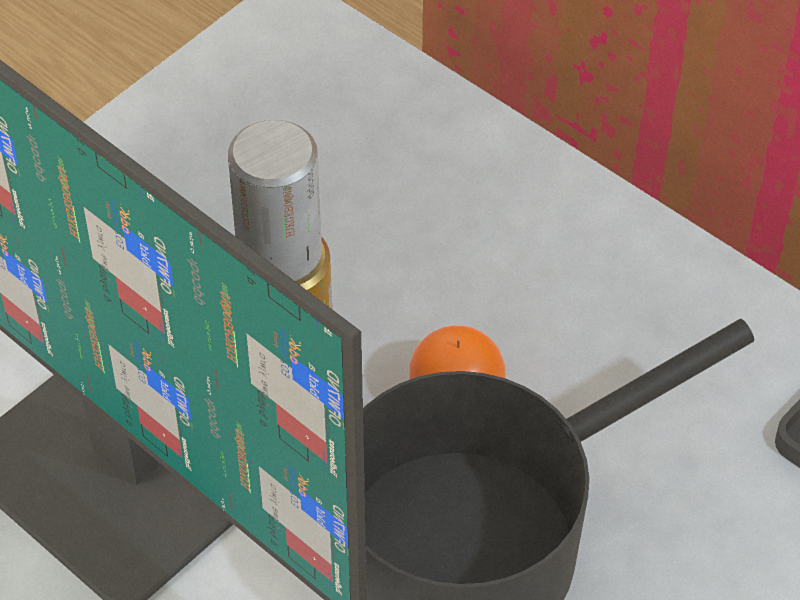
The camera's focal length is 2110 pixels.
Input: depth from camera for the can seen at (277, 194)
I need it in m. Round it.
Output: 1.5 metres
Input: How far does the pot seen at (491, 479) lie from the point of view of this shot in m? Round it.
Output: 1.8 metres
Input: depth of pixel (37, 78)
I need it in m. Round it.
Output: 3.0 metres
Input: Could you estimate how far pixel (663, 598) is from the camera in m? Round it.
Output: 1.7 metres
Input: How far does pixel (14, 51) lie from the point of view of this shot in m? Round it.
Output: 3.1 metres
